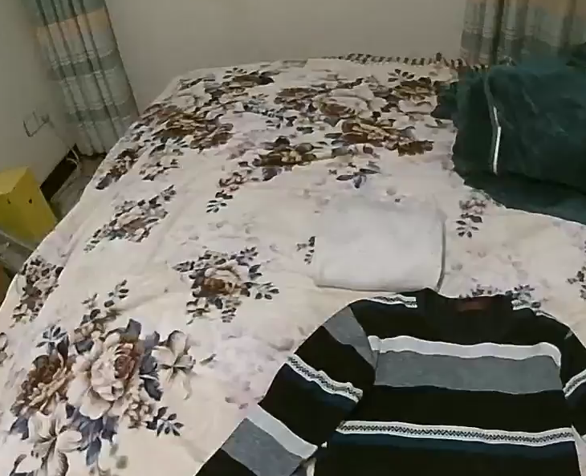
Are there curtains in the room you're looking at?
Yes, there are.
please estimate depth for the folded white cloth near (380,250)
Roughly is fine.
~91cm
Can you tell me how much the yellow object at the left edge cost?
I can't tell its price from what I see.
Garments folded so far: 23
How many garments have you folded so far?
I have folded 23 garments so far.
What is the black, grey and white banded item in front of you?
A long-sleeved sweater.
